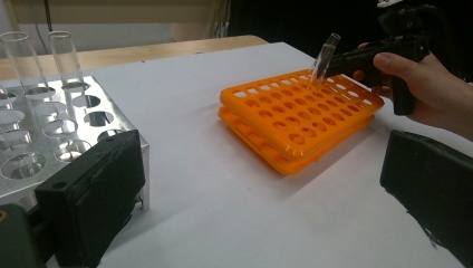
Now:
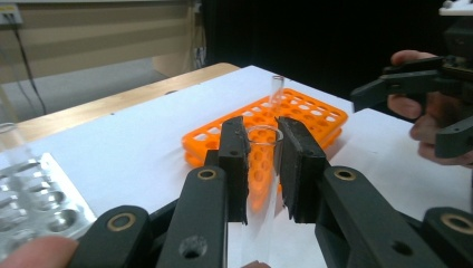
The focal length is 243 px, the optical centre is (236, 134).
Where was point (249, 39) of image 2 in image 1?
[275, 20]
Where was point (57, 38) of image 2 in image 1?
out of view
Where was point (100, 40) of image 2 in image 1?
out of view
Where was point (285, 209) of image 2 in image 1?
[313, 180]
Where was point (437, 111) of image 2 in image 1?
out of view
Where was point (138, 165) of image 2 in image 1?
[168, 114]
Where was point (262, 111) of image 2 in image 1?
[300, 82]
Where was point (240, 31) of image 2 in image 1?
[267, 10]
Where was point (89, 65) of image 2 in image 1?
[109, 20]
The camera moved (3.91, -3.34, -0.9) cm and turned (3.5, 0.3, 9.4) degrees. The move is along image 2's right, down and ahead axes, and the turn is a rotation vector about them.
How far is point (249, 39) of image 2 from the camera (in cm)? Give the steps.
Match in image 1: (275, 20)
Lens distortion: small
Corrected for the turn = (275, 20) rotated by (-3.5, -0.3, -9.4) degrees = (255, 33)
Disparity in x = 255 − 249 = 6 px, too small to triangulate
Estimated depth ≈ 144.8 cm
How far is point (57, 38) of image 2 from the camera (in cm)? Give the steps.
Match in image 1: out of view, so can't triangulate
Estimated depth ≈ 125.7 cm
